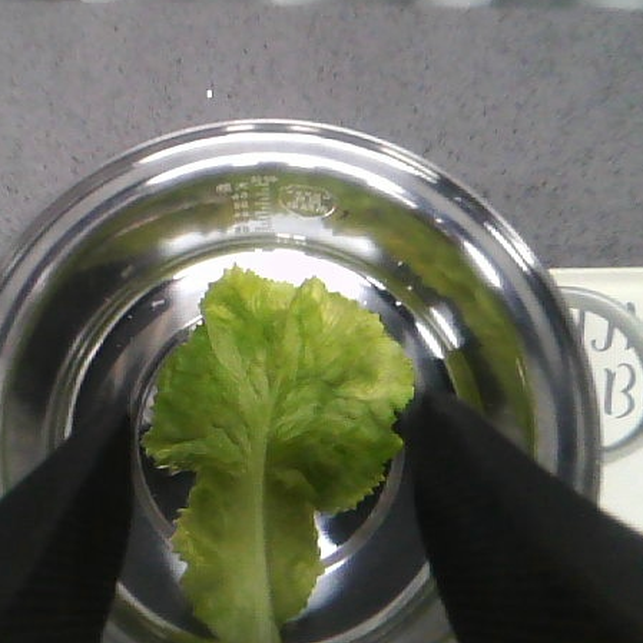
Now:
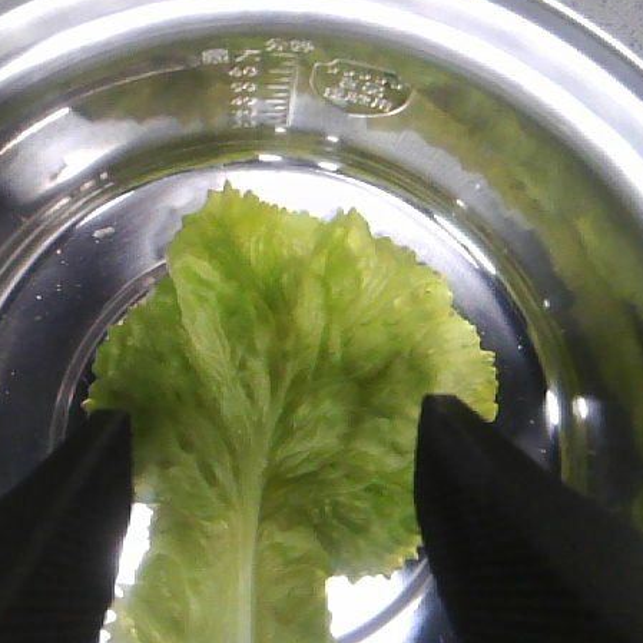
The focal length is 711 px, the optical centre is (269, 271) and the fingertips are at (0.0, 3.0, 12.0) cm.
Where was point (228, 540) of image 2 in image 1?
[246, 479]
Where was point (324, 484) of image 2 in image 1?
[307, 447]
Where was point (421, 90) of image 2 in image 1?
[340, 199]
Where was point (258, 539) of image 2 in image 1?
[265, 477]
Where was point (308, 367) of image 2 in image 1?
[292, 372]
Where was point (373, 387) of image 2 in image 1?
[335, 383]
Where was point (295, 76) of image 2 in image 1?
[270, 197]
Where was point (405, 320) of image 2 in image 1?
[354, 342]
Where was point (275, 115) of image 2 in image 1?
[262, 222]
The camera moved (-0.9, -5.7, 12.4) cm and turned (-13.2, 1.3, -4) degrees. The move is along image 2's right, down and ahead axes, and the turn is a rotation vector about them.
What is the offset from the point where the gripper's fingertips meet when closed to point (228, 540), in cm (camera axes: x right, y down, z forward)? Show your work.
Match in image 1: (246, 479)
Lens distortion: small
Without the rotation = (246, 479) rotated by (13.2, -1.3, 4) degrees = (223, 307)
Disparity in y = 307 - 540 = -233 px
Pixels from centre = 307 - 271 = 36 px
Depth = (focal length * move down - pixels from centre * move ahead) / disparity = (711 * (-5.7) - 36 * 12.4) / (-233) = (-4052.7 - 446.4) / (-233) = -4499.1 / (-233) = 19.3 cm
Right of the camera = (x - centre x) * depth / focal length = (228 - 269) * 19.3 / 711 = -1.1 cm
Down from the camera = (y - centre y) * depth / focal length = (540 - 271) * 19.3 / 711 = 7.3 cm
From the fingertips = (right, down, depth) - fingertips = (-1.1, 7.3, 19.3) - (0.0, 3.0, 12.0) = (-1.1, 4.3, 7.3) cm
Would closing now pinch that exact spot? no
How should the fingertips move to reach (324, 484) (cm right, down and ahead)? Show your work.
Match in image 1: (307, 447)
Lens distortion: small
Without the rotation = (307, 447) rotated by (13.2, -1.3, 4) degrees = (284, 281)
Disparity in y = 281 - 484 = -203 px
Pixels from centre = 281 - 271 = 10 px
Depth = (focal length * move down - pixels from centre * move ahead) / disparity = (711 * (-5.7) - 10 * 12.4) / (-203) = (-4052.7 - 124) / (-203) = -4176.7 / (-203) = 20.6 cm
Right of the camera = (x - centre x) * depth / focal length = (324 - 269) * 20.6 / 711 = 1.6 cm
Down from the camera = (y - centre y) * depth / focal length = (484 - 271) * 20.6 / 711 = 6.2 cm
From the fingertips = (right, down, depth) - fingertips = (1.6, 6.2, 20.6) - (0.0, 3.0, 12.0) = (1.6, 3.2, 8.6) cm
Would closing now pinch that exact spot? no
